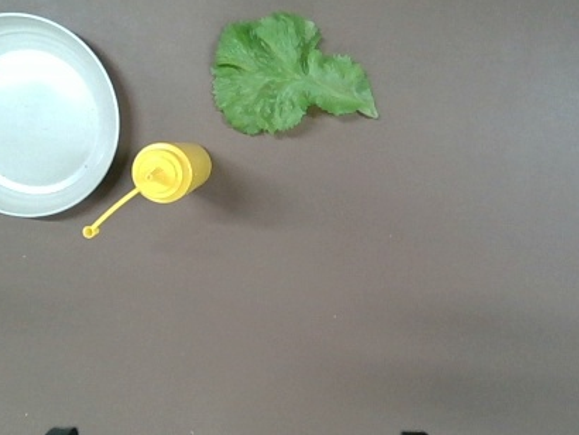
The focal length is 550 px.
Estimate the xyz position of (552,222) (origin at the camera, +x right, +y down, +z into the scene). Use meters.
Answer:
(0.278, 0.006, 0.579)

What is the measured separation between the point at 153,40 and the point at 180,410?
0.402 metres

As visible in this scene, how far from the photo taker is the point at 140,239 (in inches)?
22.98

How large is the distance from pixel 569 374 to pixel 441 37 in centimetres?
39.2

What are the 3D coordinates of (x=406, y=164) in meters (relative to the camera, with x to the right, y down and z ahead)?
(0.120, -0.054, 0.572)

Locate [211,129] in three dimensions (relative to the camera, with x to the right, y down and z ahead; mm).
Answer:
(-81, -91, 568)

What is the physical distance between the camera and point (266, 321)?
0.595 meters

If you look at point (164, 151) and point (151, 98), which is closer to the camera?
point (164, 151)

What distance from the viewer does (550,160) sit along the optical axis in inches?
22.45

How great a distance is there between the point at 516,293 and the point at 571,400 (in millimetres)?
144

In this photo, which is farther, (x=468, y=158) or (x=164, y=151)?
(x=468, y=158)

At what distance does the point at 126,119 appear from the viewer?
22.31 inches

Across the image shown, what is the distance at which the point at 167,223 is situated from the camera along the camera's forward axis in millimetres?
581

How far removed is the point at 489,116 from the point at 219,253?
0.313m

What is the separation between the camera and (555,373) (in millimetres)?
601

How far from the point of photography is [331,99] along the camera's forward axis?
54.6cm

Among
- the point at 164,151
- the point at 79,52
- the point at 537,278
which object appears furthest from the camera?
the point at 537,278

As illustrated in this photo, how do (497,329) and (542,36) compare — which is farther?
(497,329)

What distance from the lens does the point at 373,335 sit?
23.47 inches

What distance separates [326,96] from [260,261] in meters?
0.184

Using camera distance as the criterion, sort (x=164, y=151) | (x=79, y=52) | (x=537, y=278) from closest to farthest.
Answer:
(x=164, y=151), (x=79, y=52), (x=537, y=278)

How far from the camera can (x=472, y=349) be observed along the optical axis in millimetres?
598

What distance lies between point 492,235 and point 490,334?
11.0 cm
